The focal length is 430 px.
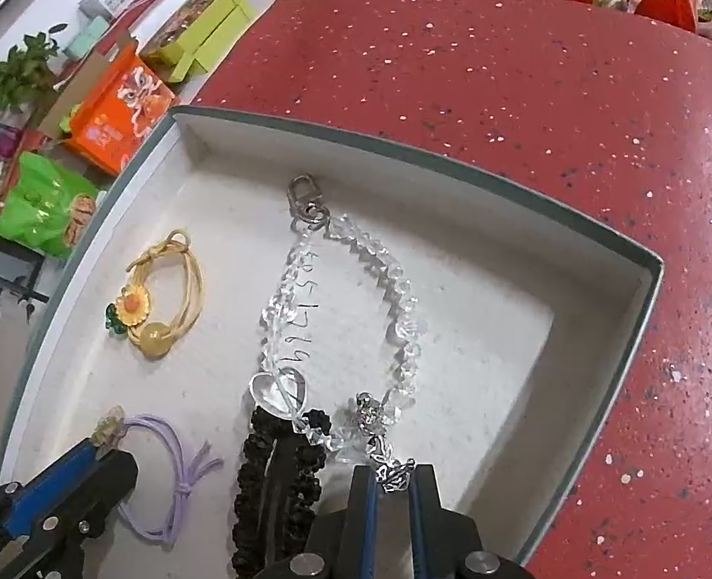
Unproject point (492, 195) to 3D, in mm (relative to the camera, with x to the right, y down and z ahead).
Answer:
(38, -28, 118)

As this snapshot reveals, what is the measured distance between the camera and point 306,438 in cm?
12.7

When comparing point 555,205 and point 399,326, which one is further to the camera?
point 399,326

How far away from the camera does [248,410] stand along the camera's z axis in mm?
146

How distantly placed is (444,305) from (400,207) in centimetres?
3.8

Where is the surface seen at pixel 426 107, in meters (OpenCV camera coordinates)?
(0.029, -0.081, 0.178)

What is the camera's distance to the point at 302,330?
150 millimetres

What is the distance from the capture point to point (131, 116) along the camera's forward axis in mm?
1137

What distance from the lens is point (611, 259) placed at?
102mm

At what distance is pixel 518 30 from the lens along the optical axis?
18.4 cm

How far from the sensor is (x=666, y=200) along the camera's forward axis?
0.130 m

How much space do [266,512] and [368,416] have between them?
0.148 feet

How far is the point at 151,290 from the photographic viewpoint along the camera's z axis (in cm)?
18.5

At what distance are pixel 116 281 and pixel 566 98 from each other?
0.730 feet

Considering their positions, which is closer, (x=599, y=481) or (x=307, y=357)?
(x=599, y=481)

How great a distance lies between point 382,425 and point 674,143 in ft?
0.535

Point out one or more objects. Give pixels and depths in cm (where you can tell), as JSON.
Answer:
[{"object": "small silver chain", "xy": [380, 454]}, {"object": "clear bead chain", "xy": [345, 285]}, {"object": "white tray", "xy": [625, 342]}, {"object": "yellow hair tie", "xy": [159, 307]}, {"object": "black scrunchie clip", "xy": [275, 496], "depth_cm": 12.1}, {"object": "purple hair tie", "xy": [168, 490]}]
